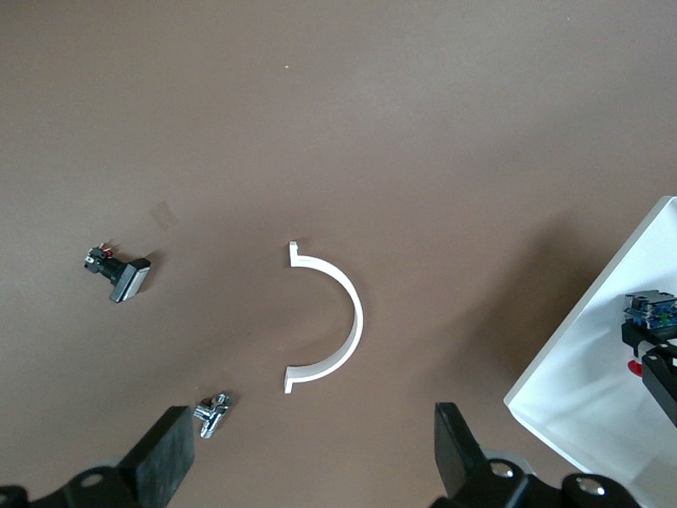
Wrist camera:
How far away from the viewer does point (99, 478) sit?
10.4 centimeters
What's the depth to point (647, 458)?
45.2 centimeters
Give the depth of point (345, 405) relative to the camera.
55.7 centimeters
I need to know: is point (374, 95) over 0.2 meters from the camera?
yes
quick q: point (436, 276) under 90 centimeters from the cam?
yes
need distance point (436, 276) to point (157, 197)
35.0 centimeters
